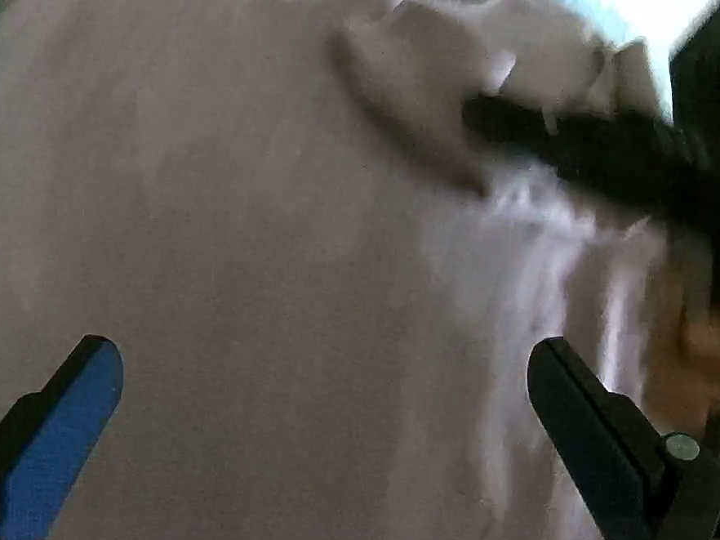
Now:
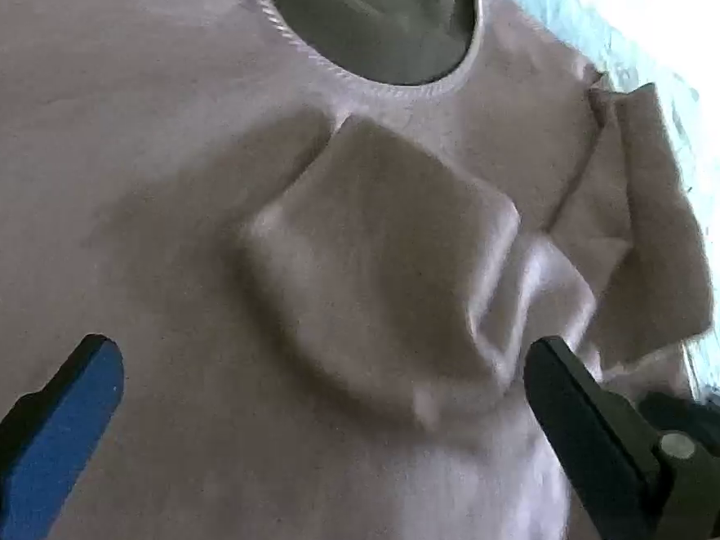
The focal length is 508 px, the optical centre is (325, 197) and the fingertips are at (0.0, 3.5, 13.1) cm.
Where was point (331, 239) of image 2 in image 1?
[393, 49]
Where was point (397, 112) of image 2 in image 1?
[440, 8]
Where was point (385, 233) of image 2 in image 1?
[426, 52]
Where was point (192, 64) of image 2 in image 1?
out of view
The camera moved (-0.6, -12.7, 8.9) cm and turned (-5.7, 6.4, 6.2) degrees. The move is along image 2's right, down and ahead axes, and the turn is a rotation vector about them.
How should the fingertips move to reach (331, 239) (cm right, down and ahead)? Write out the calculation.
Same point in image 1: (393, 49)
Lens distortion: small
Without the rotation = (393, 49) rotated by (5.7, -6.4, -6.2) degrees = (318, -10)
Parallax in y = -10 - 239 = -249 px
Pixels from centre = -10 - 197 = -207 px
Depth = (focal length × move down - pixels from centre × move ahead) / parallax = (508 × (-12.7) - (-207) × 8.9) / (-249) = (-6451.6 - (-1842.3)) / (-249) = -4609.3 / (-249) = 18.5 cm
Right of the camera = (x - centre x) × depth / focal length = (331 - 325) × 18.5 / 508 = 0.2 cm
Down from the camera = (y - centre y) × depth / focal length = (239 - 197) × 18.5 / 508 = 1.5 cm
Offset = (right, down, depth) - fingertips = (0.2, 1.5, 18.5) - (0.0, 3.5, 13.1) = (0.2, -2.0, 5.4) cm
Between the fingers? no
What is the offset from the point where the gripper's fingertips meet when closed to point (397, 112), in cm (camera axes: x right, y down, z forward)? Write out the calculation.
Same point in image 1: (440, 8)
Lens distortion: too large to triangulate
Depth by eye ≈ 22.9 cm
Right of the camera = (x - centre x) × depth / focal length = (397 - 325) × 22.9 / 508 = 3.2 cm
Down from the camera = (y - centre y) × depth / focal length = (112 - 197) × 22.9 / 508 = -3.8 cm
Offset = (right, down, depth) - fingertips = (3.2, -3.8, 22.9) - (0.0, 3.5, 13.1) = (3.2, -7.3, 9.8) cm
Between the fingers? no
